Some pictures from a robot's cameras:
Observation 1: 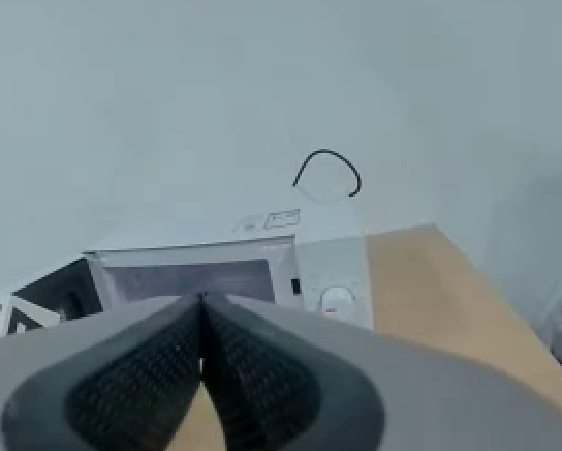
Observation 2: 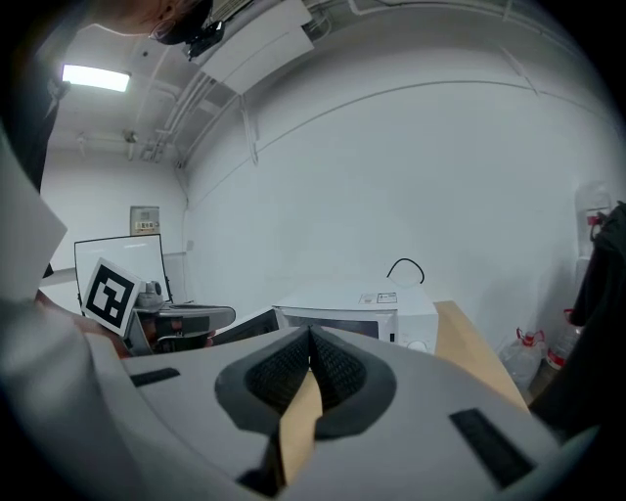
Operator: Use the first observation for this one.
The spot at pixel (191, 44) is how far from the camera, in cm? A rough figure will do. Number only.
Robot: 80
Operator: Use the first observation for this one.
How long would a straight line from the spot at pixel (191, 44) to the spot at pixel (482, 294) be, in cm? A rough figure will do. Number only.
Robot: 96
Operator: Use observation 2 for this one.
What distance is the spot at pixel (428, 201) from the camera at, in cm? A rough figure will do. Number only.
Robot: 64
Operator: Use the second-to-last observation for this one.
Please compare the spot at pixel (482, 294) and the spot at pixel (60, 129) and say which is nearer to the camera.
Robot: spot at pixel (482, 294)
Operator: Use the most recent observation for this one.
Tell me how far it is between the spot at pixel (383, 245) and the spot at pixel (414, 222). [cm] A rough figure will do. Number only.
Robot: 20
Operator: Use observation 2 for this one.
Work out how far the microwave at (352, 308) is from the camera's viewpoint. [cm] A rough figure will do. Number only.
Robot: 32
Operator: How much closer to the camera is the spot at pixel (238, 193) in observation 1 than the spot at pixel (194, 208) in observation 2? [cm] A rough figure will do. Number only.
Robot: 74
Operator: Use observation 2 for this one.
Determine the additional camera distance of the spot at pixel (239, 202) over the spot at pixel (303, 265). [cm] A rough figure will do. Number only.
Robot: 24
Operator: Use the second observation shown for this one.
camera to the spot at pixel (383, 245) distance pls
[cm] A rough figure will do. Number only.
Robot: 76
